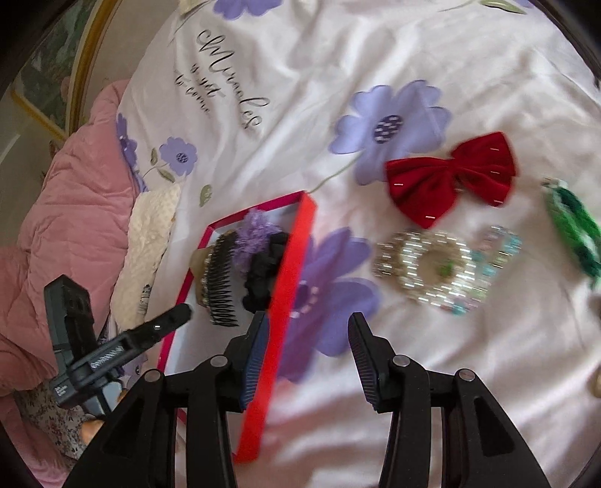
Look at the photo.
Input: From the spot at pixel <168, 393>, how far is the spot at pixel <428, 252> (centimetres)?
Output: 17.4 cm
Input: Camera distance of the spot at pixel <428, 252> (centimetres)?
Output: 15.1 cm
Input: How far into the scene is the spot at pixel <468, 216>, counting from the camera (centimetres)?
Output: 14.4 cm
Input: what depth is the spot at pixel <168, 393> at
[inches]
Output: 2.4 in
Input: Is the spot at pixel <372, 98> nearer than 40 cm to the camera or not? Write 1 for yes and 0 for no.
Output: 1
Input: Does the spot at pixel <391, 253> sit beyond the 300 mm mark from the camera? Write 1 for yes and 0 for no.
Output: 0
